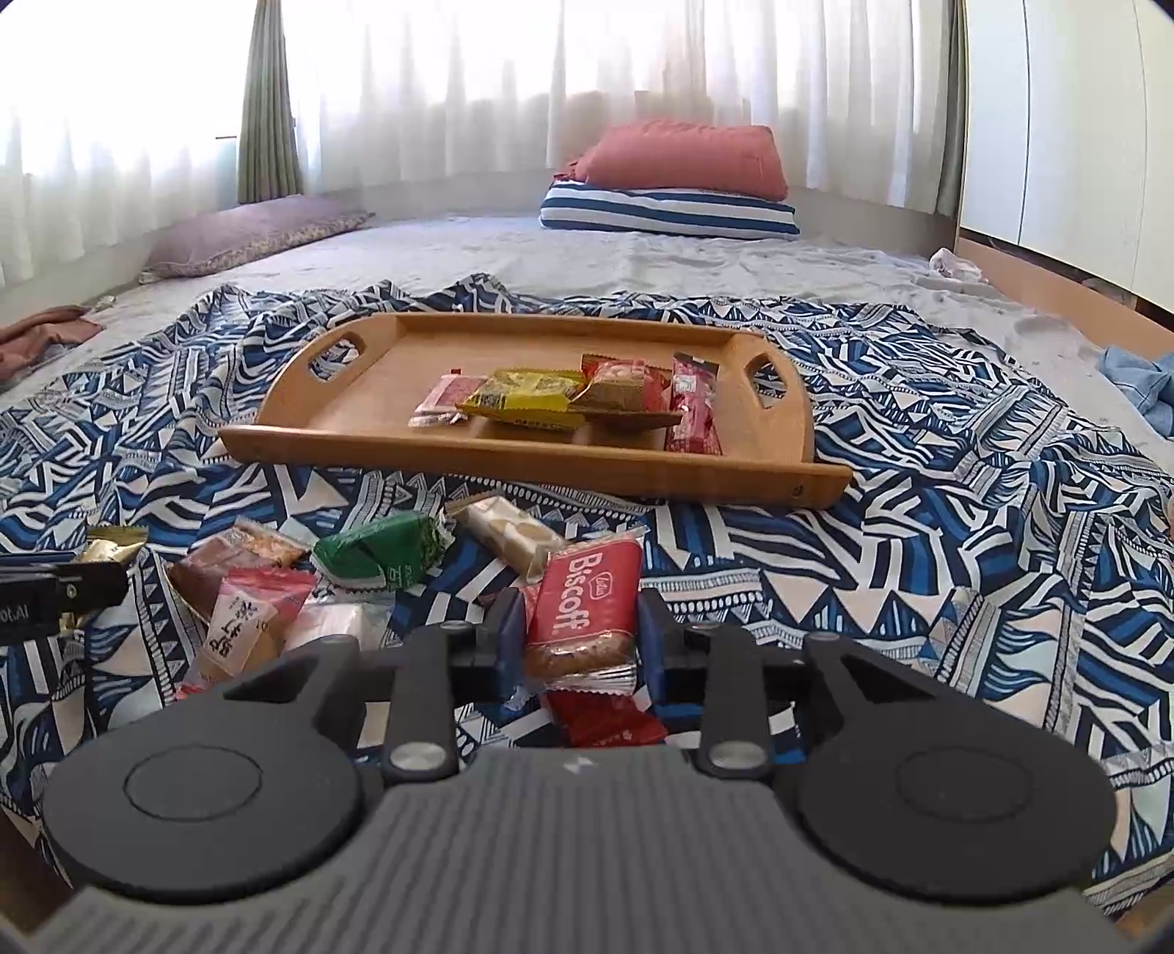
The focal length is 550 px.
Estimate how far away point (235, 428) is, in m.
0.299
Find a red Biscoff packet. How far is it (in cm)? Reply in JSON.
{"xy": [584, 602], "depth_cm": 13.5}
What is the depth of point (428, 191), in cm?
160.6
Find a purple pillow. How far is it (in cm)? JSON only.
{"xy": [250, 232], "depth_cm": 121.1}
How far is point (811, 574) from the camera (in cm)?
23.9
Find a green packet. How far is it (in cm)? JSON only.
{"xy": [382, 547], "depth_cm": 22.0}
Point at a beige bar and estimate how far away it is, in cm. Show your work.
Location: (514, 536)
Edge pixels: (490, 548), (522, 510)
Size in the image = √((522 − 490)² + (548 − 510)²) = 50 px
True size ≈ 2.3 cm
Distance = focal length × true size / size in the image = 550 × 2.3 / 50 = 25.3 cm
